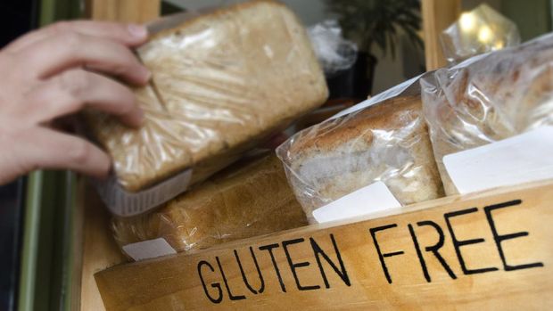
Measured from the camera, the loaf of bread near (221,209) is 75.6cm away.
